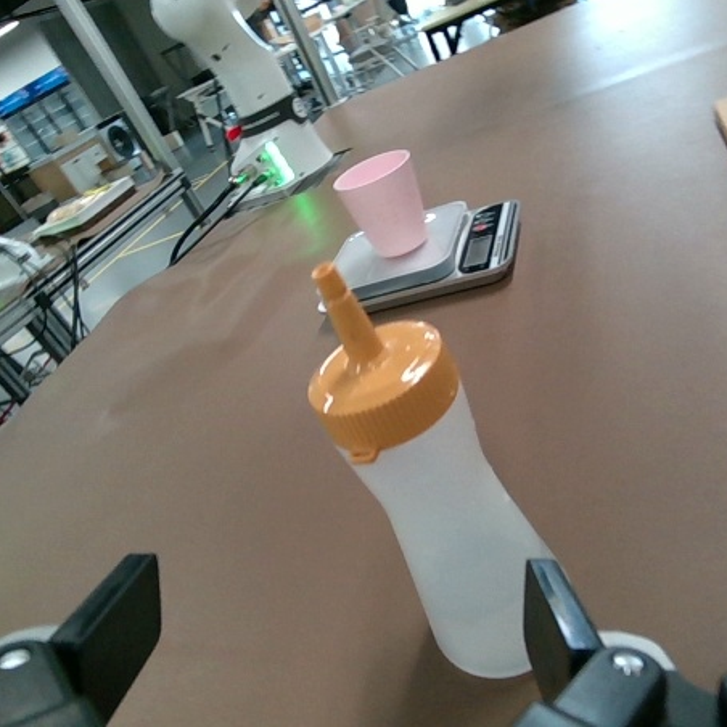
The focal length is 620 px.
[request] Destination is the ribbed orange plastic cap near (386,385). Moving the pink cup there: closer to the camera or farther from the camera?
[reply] closer
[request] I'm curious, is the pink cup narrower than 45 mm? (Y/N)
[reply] N
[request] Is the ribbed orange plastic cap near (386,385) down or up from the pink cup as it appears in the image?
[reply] down
